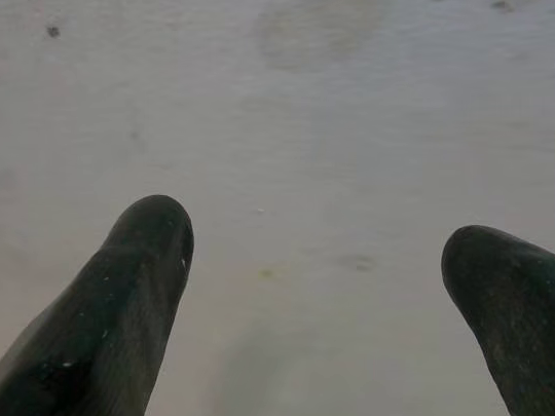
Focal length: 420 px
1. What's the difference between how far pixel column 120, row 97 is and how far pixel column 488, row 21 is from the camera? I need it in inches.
2.5
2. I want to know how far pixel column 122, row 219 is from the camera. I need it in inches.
3.6
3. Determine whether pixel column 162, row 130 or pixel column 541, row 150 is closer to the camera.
pixel column 541, row 150
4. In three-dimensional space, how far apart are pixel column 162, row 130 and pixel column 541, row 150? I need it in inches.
9.1
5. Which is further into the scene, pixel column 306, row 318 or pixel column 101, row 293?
pixel column 306, row 318
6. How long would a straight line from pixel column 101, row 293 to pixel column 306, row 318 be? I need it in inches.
11.2
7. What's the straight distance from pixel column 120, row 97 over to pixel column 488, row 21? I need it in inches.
8.6
